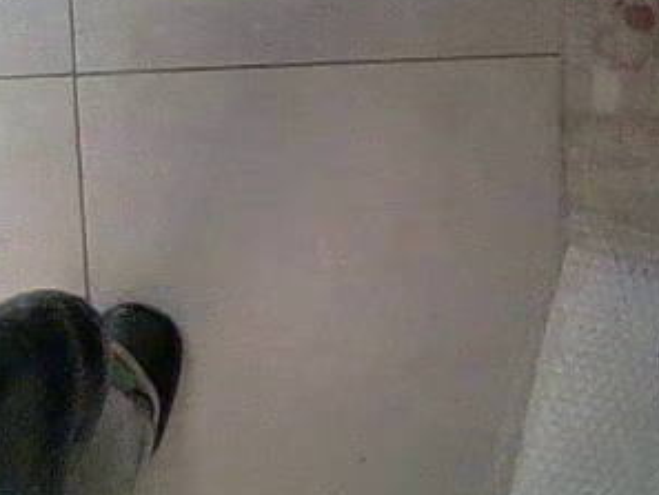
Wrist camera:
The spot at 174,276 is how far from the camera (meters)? 0.634 meters
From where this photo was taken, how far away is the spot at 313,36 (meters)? 0.635 meters
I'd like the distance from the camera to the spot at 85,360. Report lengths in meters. 0.099 meters
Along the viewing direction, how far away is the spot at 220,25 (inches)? 24.7 inches
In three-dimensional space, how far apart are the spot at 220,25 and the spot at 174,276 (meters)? 0.179 meters
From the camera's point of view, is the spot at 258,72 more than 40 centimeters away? yes
